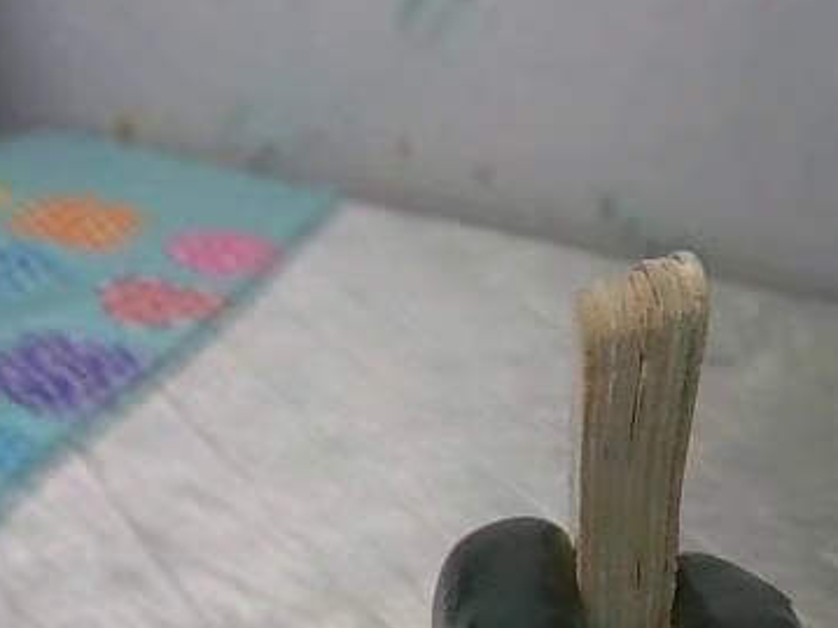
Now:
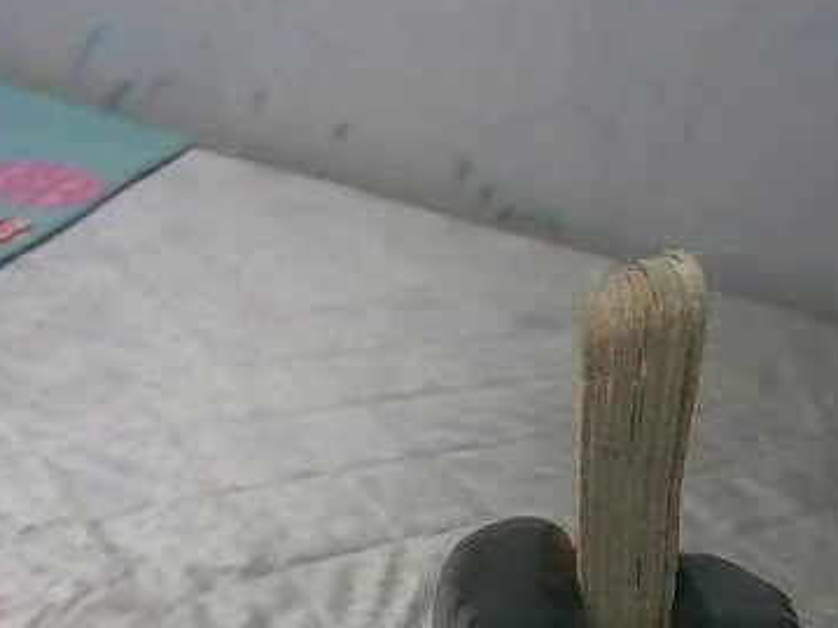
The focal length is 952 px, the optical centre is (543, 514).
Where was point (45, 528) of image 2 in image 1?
[313, 605]
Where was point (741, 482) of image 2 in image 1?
out of view
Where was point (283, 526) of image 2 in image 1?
hidden
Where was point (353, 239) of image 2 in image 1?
[514, 284]
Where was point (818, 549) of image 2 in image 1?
out of view
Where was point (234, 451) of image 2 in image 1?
[465, 514]
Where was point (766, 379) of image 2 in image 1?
out of view
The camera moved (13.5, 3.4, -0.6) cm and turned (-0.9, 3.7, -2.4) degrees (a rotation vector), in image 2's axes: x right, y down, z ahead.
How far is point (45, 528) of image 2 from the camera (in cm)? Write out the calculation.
Match in image 1: (313, 605)
Lens distortion: small
With the camera's turn undone = (313, 605) rotated by (0.9, -3.7, 2.4) degrees = (244, 580)
Shift in x = 244 − 45 = 199 px
Pixels from centre = 244 − 543 = -299 px
Depth = (focal length × move right − pixels from centre × move ahead) ÷ shift = (952 × 13.5 − (-299) × (-0.6)) ÷ 199 = (12852 − 179.4) ÷ 199 = 12672.6 ÷ 199 = 63.7 cm
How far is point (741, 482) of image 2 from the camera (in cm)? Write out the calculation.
Match in image 1: out of view, so can't triangulate
Estimated depth ≈ 91.1 cm
